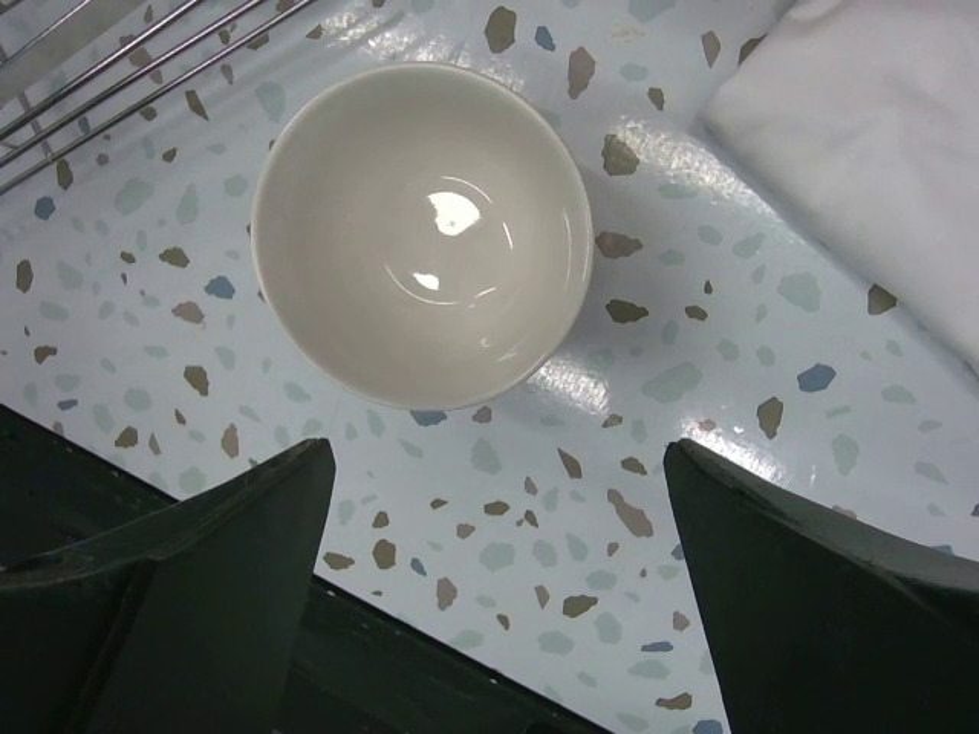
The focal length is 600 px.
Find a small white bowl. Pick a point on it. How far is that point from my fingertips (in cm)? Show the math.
Where the fingertips would meet: pixel (495, 448), depth ≈ 14.9 cm
Small white bowl: pixel (422, 220), depth ≈ 25.7 cm
Ahead = object depth − fingertip depth = 25.7 − 14.9 = 10.8 cm
Right of the fingertips ≈ -3.2 cm
Down from the fingertips ≈ -8.4 cm
Total distance = √(ahead² + right² + down²) = √(10.8² + (-3.2)² + (-8.4)²) = 14.1 cm
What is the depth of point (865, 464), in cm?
27.1
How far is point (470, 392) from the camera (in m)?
0.218
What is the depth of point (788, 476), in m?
0.281
